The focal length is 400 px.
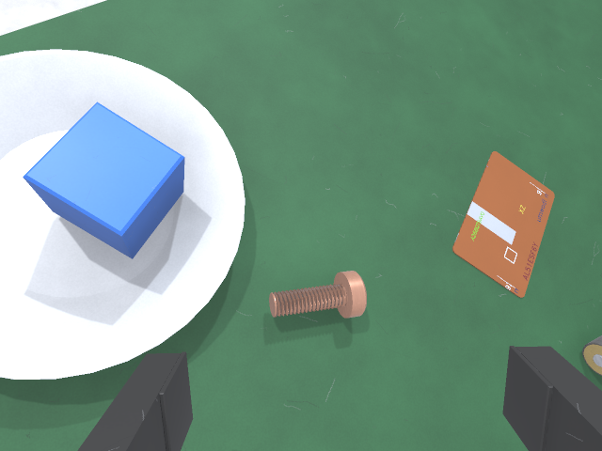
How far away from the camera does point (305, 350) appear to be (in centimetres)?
19.7

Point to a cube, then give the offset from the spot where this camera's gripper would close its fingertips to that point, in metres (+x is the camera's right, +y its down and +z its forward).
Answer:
(110,179), offset (-0.084, -0.061, 0.037)

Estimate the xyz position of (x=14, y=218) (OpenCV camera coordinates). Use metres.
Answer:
(-0.125, -0.003, 0.175)

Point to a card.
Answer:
(505, 225)

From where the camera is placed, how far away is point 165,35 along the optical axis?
229 millimetres

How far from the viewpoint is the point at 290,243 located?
212 millimetres

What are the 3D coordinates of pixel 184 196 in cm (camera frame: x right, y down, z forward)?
(-5.7, -1.4, 19.6)

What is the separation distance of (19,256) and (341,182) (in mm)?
161

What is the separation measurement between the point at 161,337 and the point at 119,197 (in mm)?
58

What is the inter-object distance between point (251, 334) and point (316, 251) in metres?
0.055

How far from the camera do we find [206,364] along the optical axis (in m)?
0.183

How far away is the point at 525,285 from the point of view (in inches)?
9.69

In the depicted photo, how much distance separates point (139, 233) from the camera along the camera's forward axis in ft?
0.544

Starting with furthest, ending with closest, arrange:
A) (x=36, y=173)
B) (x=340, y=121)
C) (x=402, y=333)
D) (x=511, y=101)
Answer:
(x=511, y=101), (x=340, y=121), (x=402, y=333), (x=36, y=173)

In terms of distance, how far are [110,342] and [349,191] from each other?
0.143 metres

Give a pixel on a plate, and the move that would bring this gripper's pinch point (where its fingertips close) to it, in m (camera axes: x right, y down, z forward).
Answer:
(74, 272), offset (-0.112, -0.024, 0.063)

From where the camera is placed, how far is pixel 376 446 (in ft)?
0.634

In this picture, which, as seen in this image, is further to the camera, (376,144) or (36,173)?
(376,144)

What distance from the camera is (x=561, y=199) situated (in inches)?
10.94

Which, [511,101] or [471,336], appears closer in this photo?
[471,336]

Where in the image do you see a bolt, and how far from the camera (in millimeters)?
[324,297], 191 millimeters
